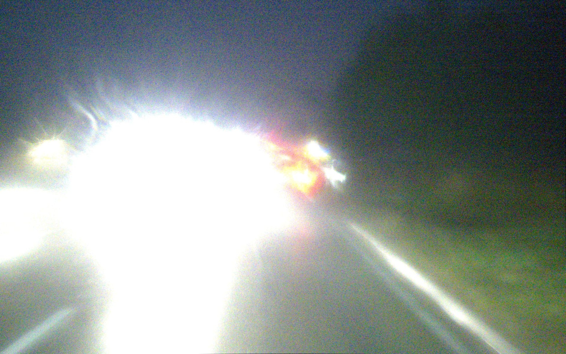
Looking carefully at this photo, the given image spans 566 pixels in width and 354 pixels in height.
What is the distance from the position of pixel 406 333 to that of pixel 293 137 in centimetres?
1880

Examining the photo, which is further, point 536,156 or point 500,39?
point 500,39

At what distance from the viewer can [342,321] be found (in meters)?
9.12

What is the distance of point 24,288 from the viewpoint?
459 inches

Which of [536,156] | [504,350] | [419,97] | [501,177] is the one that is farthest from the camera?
[419,97]

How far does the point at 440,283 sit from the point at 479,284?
3.49 ft

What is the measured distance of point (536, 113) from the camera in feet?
97.9

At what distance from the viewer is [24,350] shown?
7.86 m

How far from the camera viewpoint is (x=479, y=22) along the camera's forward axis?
2924 centimetres

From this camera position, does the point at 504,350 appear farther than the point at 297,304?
No

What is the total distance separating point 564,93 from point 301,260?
36.7 ft

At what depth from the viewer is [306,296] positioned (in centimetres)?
1095

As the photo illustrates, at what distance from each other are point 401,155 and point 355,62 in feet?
14.5

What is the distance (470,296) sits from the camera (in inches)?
400

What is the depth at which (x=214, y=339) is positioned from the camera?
8.13 metres

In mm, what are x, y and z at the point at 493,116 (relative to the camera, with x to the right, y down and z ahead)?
(6189, -1639, 29481)

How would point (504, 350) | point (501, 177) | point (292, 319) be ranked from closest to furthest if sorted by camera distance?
point (504, 350), point (292, 319), point (501, 177)

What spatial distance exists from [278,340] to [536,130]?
73.7 ft

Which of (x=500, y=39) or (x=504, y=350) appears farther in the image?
(x=500, y=39)

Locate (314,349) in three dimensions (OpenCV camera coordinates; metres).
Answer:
(0.26, 1.36, 7.87)

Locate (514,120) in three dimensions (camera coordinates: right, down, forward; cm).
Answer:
(684, -155, 2958)

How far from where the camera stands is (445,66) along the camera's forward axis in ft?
96.0

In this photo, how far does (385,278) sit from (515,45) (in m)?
18.4
